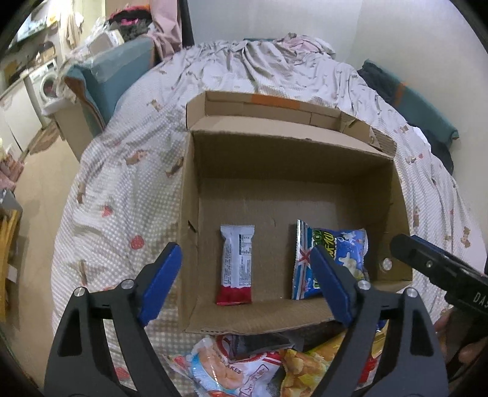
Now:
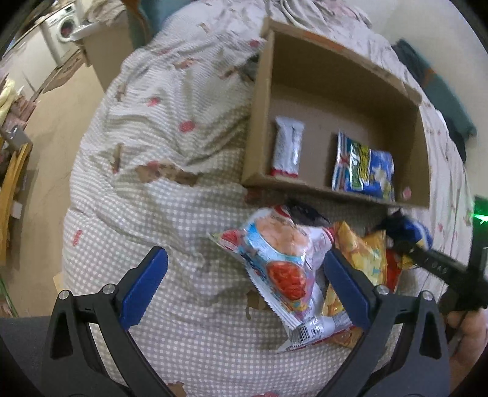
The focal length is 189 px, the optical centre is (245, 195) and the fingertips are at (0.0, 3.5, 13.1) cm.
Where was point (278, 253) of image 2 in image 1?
[217, 384]
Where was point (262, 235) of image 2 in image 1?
[204, 367]
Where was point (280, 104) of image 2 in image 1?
[225, 206]
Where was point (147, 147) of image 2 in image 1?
[104, 268]
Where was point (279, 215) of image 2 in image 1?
[218, 350]
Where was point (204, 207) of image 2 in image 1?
[159, 332]
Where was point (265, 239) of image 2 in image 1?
[206, 370]
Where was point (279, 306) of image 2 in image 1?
out of view
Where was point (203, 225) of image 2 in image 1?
[158, 347]
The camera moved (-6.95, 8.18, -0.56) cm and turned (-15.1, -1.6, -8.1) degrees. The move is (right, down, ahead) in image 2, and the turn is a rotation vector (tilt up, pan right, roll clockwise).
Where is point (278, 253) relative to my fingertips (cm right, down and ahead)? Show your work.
Same point in image 1: (217, 384)
Lens distortion: too large to triangulate
Depth ≈ 14.3 cm
Right of the camera ≈ 2.7 cm
Down from the camera ≈ 4.6 cm
Offset = (right, down, depth) − fingertips = (2.7, 4.6, 14.3) − (0.0, 3.5, 13.1) = (2.7, 1.1, 1.2) cm
Would the fingertips close on that exact spot? maybe
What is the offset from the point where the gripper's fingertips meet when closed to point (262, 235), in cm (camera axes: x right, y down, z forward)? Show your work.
Same point in image 1: (204, 367)
Lens distortion: too large to triangulate
Depth ≈ 15.9 cm
Right of the camera = (x − centre x) × depth ÷ focal length = (262 − 245) × 15.9 ÷ 189 = 1.4 cm
Down from the camera = (y − centre y) × depth ÷ focal length = (235 − 195) × 15.9 ÷ 189 = 3.4 cm
Offset = (right, down, depth) − fingertips = (1.4, 3.4, 15.9) − (0.0, 3.5, 13.1) = (1.4, -0.1, 2.8) cm
Would the fingertips close on that exact spot? no
